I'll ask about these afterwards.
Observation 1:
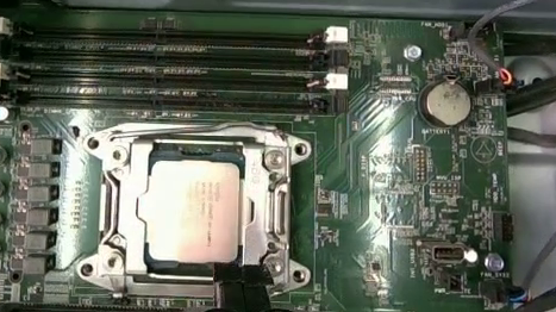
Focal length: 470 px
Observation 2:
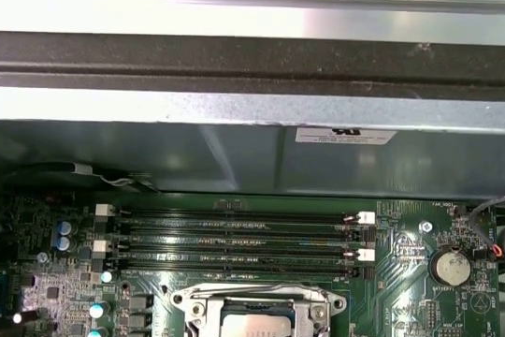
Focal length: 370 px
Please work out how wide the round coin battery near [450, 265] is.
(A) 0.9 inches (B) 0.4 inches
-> A
